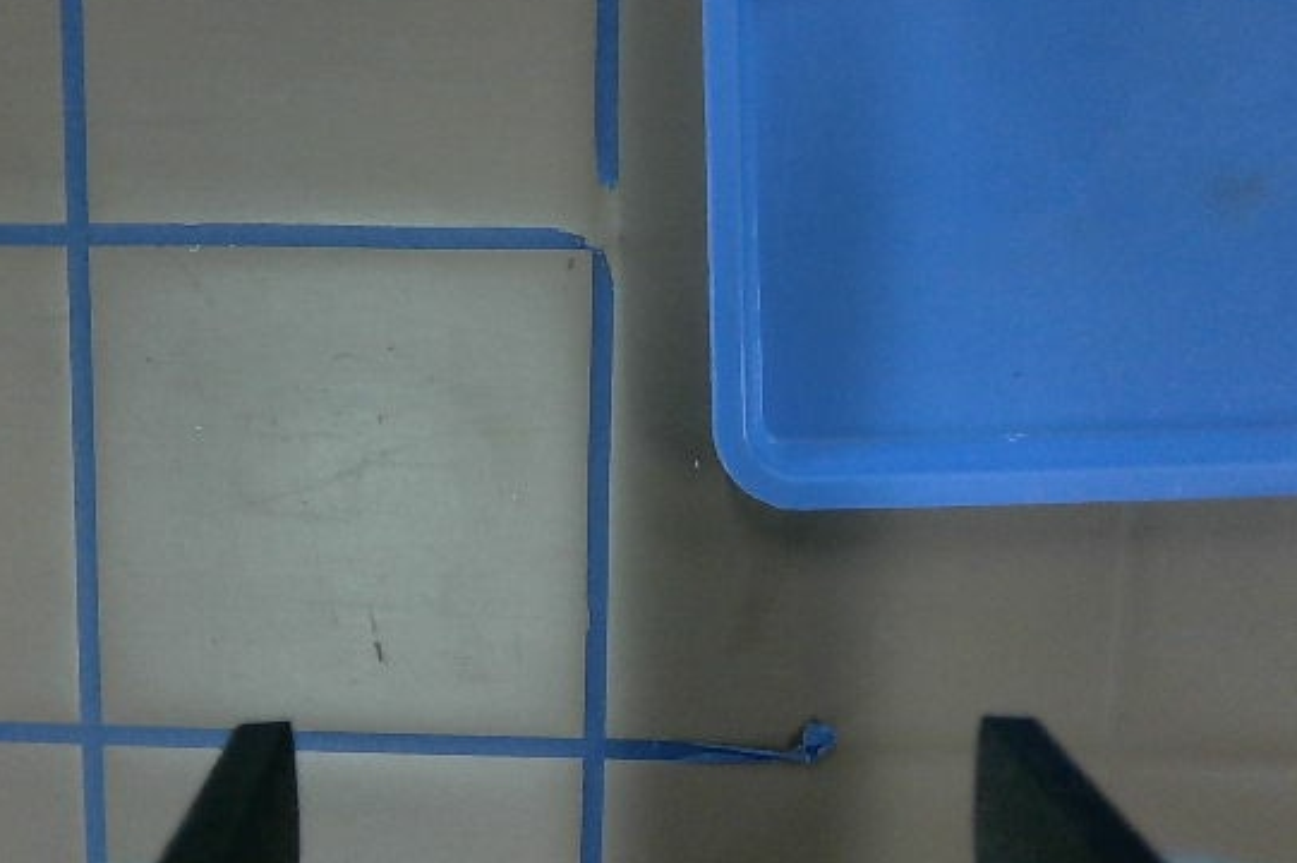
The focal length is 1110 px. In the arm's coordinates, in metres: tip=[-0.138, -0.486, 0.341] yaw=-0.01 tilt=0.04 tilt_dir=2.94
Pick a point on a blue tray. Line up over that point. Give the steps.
Blue tray: pixel (1015, 87)
Where the gripper would land: (611, 384)
Error right in the image ≈ 0.177 m
Error up in the image ≈ 0.131 m
Image right, in the arm's axes = (cos(yaw), sin(yaw)) = (cos(-0.01), sin(-0.01)) = (1.000, -0.010)
Image up, in the arm's axes = (-sin(yaw), cos(yaw)) = (0.010, 1.000)
Move = error right × image right + error up × image up = 0.177 × (1.000, -0.010) + 0.131 × (0.010, 1.000) = (0.178, 0.129) m
Goal = tip + move = (-0.138, -0.486) + (0.178, 0.129) = (0.040, -0.357) m
Length of the move = √(0.178² + 0.129²) = 0.220 m
Lined up to begin with (within 0.02 m)? 0.220 ≥ 0.02, so no
